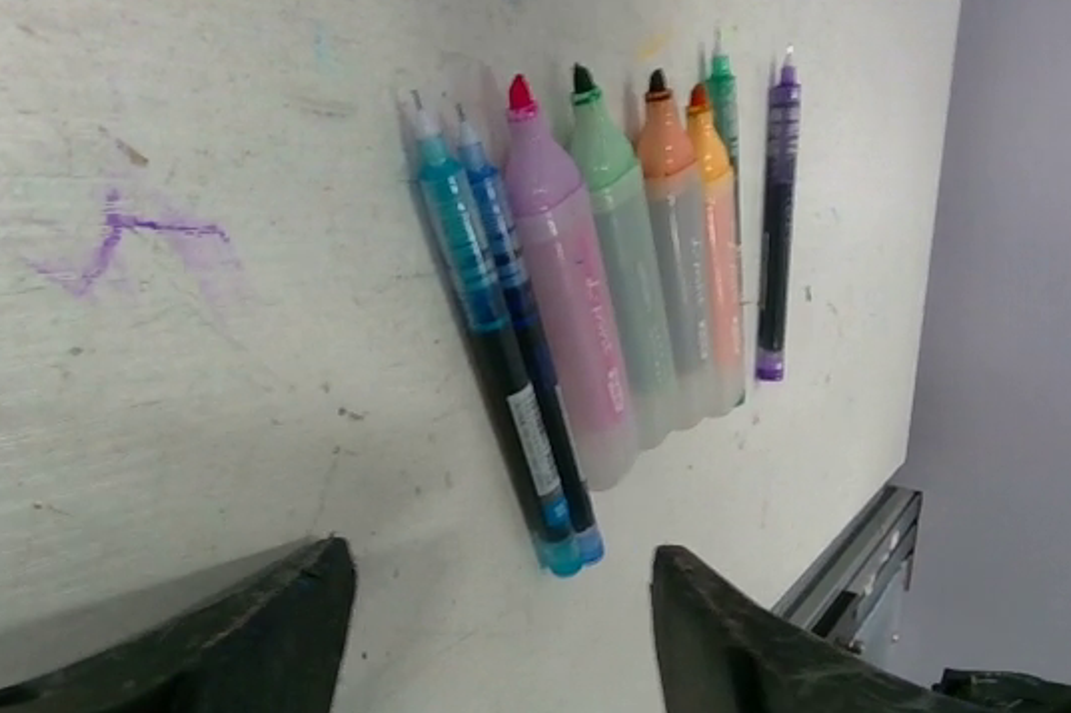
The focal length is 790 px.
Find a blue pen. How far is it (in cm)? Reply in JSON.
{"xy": [446, 194], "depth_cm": 15.2}
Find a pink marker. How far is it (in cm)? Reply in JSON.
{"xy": [544, 180], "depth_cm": 16.8}
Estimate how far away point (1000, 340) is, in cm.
58.3
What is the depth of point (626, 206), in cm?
19.1
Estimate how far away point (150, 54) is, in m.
0.109
